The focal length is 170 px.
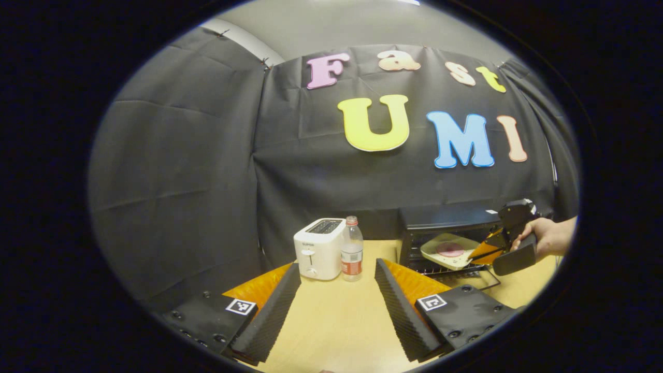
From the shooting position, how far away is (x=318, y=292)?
398 millimetres

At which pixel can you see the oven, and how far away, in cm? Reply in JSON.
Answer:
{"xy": [440, 219], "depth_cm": 39.0}

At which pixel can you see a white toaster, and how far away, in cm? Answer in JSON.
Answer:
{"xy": [318, 248], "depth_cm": 42.7}

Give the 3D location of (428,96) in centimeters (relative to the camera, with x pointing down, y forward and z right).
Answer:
(-57.3, 64.4, 52.4)

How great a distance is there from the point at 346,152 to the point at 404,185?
12.75 inches

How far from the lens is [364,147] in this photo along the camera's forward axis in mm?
737

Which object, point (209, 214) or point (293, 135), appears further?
point (293, 135)

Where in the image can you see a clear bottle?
(352,248)

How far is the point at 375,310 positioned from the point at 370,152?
69.5 centimetres

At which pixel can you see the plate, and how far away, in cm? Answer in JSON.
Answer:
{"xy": [448, 250], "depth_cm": 37.9}

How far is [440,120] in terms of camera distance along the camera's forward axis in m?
0.635

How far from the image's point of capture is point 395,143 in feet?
2.285

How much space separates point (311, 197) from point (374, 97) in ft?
2.269

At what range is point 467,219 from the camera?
347 mm

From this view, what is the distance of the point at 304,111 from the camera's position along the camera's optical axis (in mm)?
843

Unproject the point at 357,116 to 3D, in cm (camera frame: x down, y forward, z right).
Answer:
(-41.7, 75.0, 12.9)

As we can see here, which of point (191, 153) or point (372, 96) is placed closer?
point (191, 153)

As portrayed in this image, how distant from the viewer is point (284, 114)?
85.2 centimetres

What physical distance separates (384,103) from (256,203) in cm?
90.0

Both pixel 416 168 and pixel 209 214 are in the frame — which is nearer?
pixel 209 214

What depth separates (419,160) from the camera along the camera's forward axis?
68.4cm
